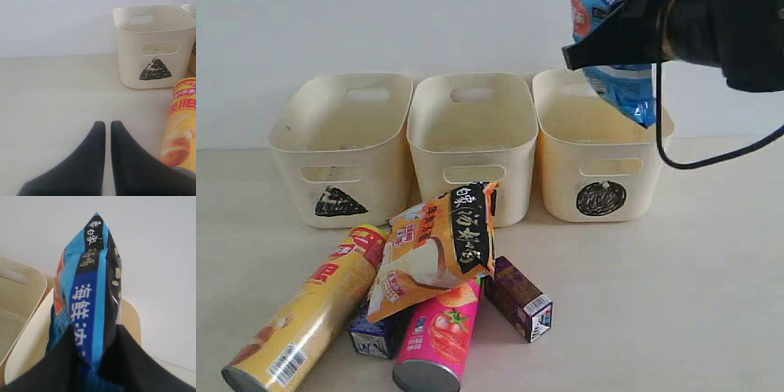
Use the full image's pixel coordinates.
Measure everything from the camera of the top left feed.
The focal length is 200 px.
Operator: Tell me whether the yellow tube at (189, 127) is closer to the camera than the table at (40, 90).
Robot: Yes.
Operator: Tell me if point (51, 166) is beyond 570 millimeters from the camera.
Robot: No.
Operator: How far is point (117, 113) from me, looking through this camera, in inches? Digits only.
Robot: 16.2
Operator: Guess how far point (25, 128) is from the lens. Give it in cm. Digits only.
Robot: 40.0
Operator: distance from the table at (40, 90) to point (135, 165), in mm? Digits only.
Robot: 470
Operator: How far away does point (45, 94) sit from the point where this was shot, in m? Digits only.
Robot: 0.492
